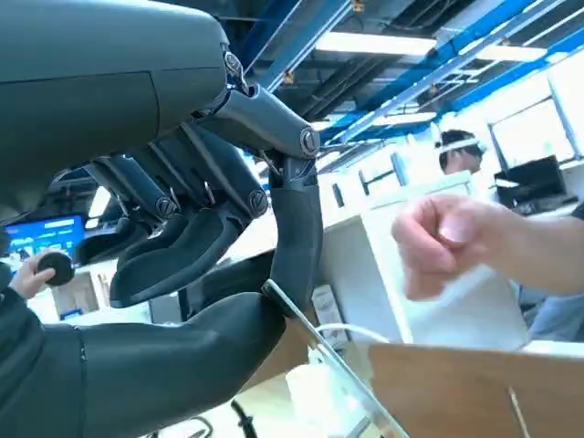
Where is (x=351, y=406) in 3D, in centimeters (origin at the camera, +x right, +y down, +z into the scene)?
(6.8, 21.5, 44.6)

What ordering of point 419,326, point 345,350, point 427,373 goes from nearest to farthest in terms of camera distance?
point 427,373
point 419,326
point 345,350

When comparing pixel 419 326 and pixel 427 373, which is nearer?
pixel 427 373

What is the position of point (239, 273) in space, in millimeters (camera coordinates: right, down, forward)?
(-106, 110, 791)

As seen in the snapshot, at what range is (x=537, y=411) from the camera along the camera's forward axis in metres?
0.195

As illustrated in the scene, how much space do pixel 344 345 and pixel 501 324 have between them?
37.7 centimetres

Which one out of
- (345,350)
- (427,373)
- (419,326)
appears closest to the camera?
(427,373)

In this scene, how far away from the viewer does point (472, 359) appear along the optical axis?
0.220 metres

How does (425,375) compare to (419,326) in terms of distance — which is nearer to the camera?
(425,375)

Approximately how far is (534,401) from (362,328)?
2.147 ft

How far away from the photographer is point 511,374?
0.203 metres

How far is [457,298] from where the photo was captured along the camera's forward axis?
0.521m

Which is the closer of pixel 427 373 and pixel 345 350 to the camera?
pixel 427 373

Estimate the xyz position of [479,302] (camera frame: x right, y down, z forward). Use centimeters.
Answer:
(25.7, 11.5, 53.7)

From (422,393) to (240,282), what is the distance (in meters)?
0.562

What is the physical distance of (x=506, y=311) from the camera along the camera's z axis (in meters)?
0.555

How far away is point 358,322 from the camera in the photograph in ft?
2.799

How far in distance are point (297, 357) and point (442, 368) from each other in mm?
610

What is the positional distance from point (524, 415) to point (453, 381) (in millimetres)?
40

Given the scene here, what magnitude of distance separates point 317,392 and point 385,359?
0.165 metres

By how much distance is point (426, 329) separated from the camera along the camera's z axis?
0.486m

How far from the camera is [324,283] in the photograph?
2.954ft

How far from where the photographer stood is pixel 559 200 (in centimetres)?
242.5
